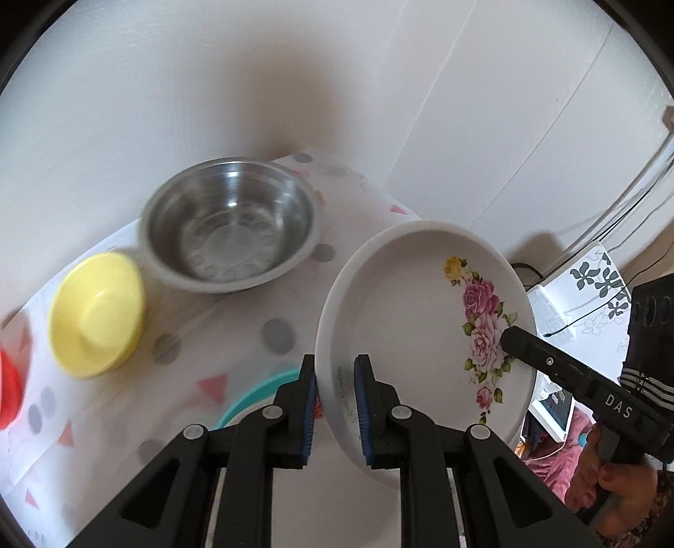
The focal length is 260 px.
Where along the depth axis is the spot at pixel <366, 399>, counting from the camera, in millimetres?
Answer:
The spot at pixel <366, 399> sits about 88 mm away.
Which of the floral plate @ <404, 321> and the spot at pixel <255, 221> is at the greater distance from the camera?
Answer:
My answer is the spot at pixel <255, 221>.
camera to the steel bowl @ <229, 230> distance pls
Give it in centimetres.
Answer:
Estimated at 27.6 cm.
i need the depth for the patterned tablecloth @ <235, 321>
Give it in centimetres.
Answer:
Approximately 23.1 cm.
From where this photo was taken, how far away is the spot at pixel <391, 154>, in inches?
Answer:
The camera is 28.6 in from the spot at pixel <391, 154>.
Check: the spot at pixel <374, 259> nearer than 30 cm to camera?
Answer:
yes
